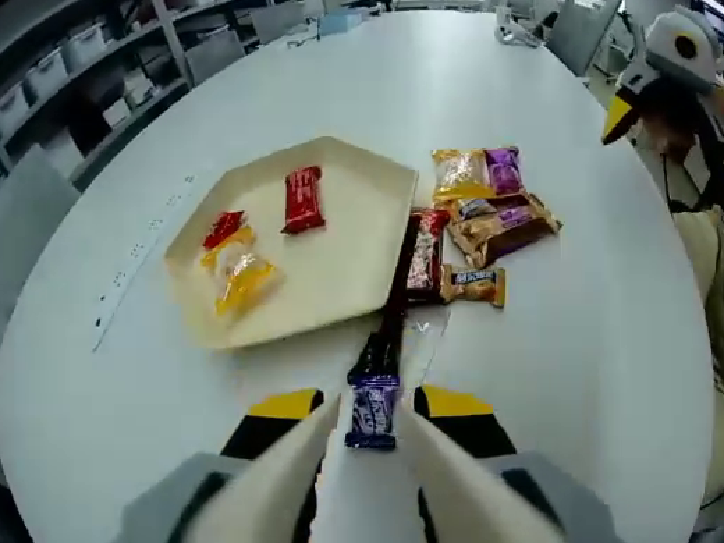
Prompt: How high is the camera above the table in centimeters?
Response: Approx. 16.6 cm

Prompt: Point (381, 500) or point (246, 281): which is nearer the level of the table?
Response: Point (381, 500)

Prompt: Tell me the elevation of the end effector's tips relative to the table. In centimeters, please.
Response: Approx. 3.8 cm

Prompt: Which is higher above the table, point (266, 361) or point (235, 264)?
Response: Point (235, 264)

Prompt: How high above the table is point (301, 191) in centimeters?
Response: Approx. 1.9 cm

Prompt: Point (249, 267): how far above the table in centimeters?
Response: Approx. 2.3 cm

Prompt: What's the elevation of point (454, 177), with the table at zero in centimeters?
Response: Approx. 1.5 cm

